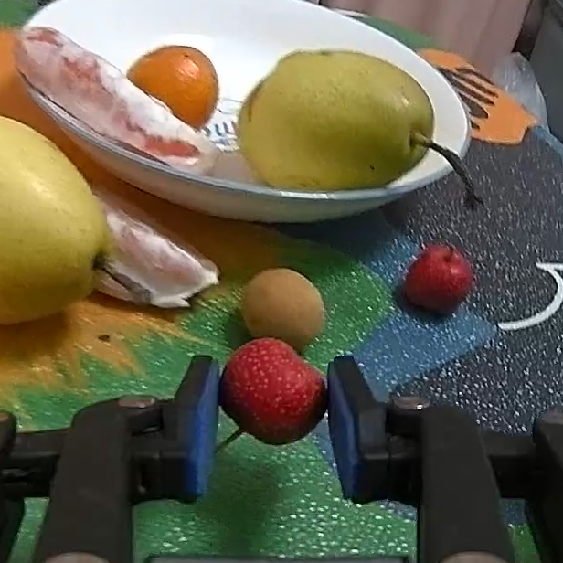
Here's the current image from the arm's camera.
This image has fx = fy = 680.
Question: Work out how far the small red strawberry-like fruit at <274, 399> is from the white bowl at <244, 28>. (Unit: cm)
Answer: Roughly 27.8 centimetres in a straight line.

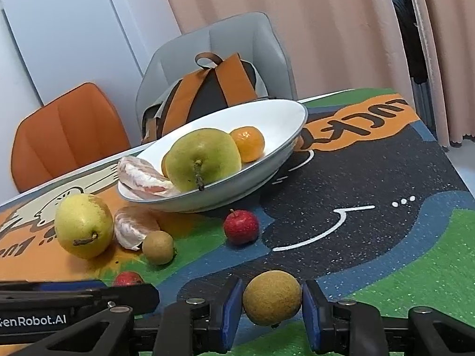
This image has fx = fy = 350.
Question: Work out how far the green pear at <205, 156> is from the plate at <280, 120>. (Unit: cm)
Answer: Roughly 14.1 centimetres in a straight line.

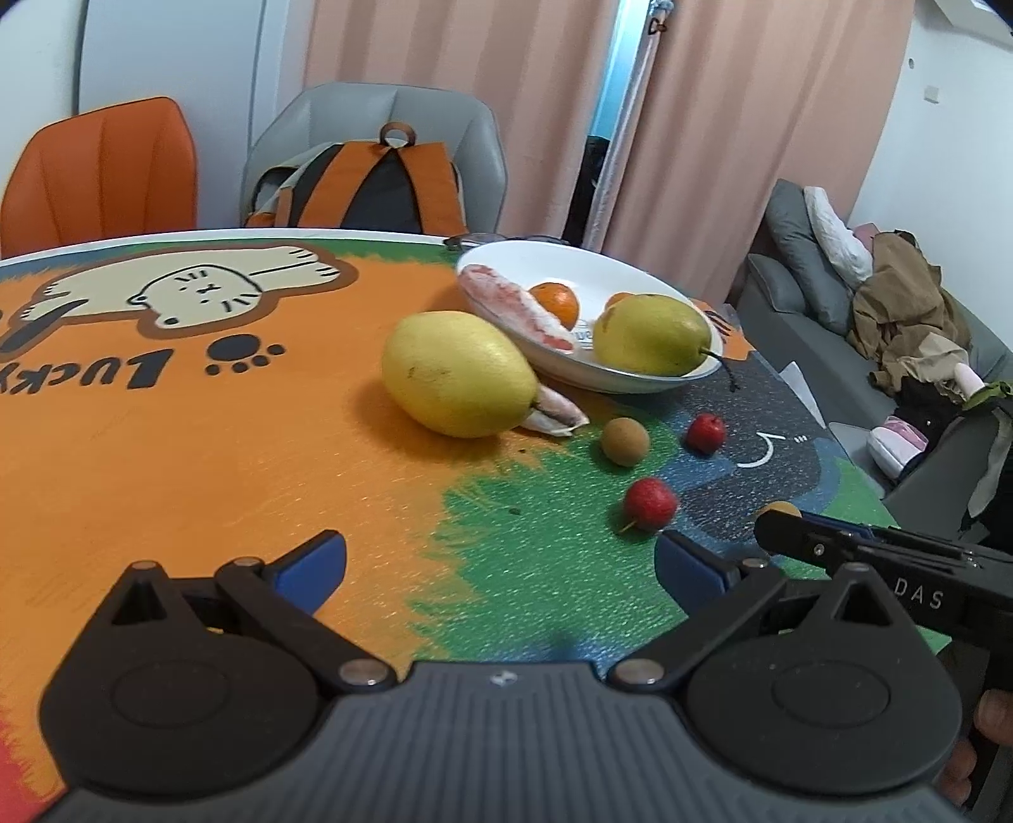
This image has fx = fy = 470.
Question: Work out how far the small red strawberry-like fruit at <649, 504> is from the white plate at <529, 264>. (Unit: cm)
Answer: Roughly 25.3 centimetres in a straight line.

